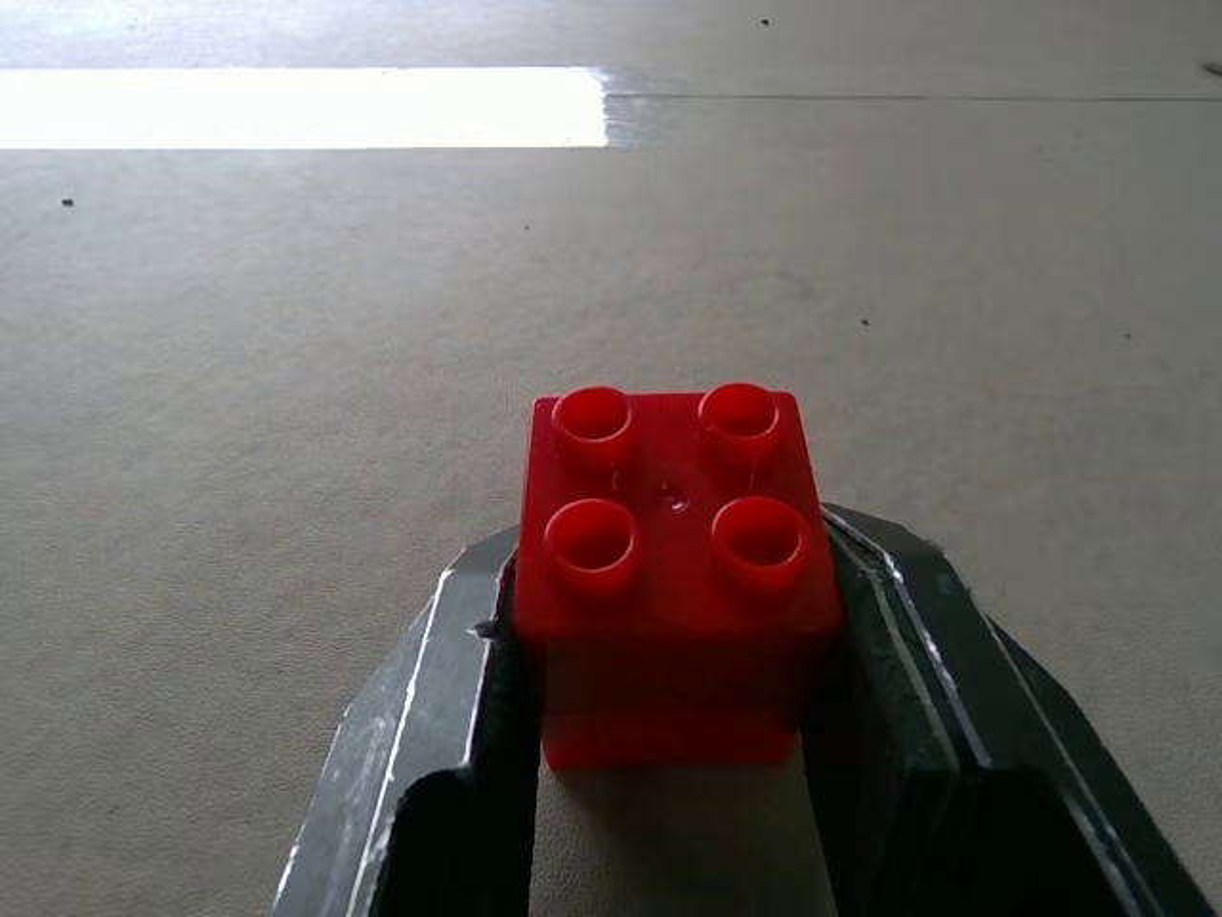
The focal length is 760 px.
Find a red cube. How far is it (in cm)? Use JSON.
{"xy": [676, 606], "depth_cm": 7.0}
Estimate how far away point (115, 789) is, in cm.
8.9
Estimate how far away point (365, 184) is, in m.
0.183
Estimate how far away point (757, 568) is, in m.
0.067
